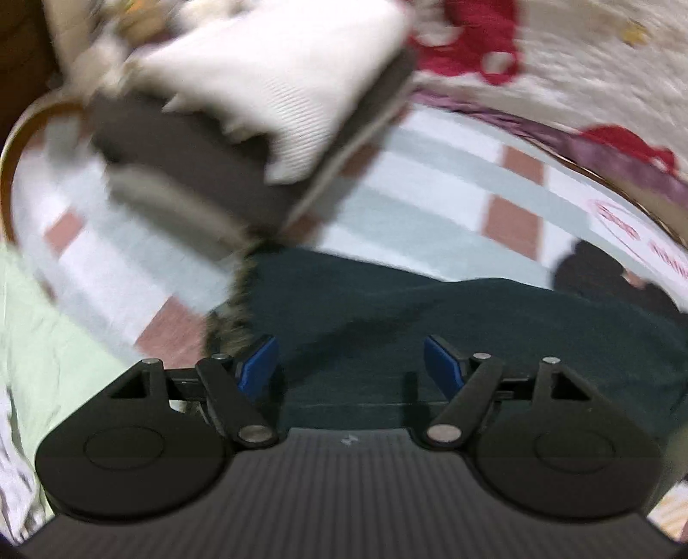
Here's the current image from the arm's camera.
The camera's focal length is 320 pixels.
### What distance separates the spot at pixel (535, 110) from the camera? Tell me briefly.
36.3 centimeters, roughly.

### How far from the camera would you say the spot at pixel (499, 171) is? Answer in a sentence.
The spot at pixel (499, 171) sits about 37.0 centimeters away.

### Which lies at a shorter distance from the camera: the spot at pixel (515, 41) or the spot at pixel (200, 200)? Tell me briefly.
Going with the spot at pixel (200, 200).

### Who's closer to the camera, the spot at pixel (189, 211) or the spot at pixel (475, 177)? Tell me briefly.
The spot at pixel (189, 211).

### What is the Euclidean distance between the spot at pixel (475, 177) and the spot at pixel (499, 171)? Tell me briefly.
Straight line: 4.7 centimeters.

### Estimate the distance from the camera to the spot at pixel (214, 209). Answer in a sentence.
The depth is 20.2 centimeters.

